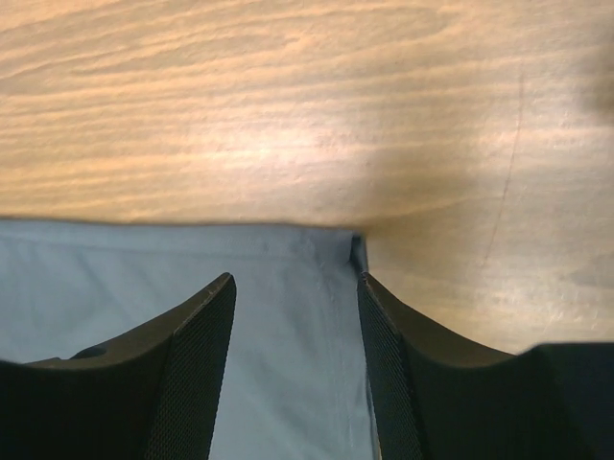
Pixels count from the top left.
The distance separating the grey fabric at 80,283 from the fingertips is 7.0in.
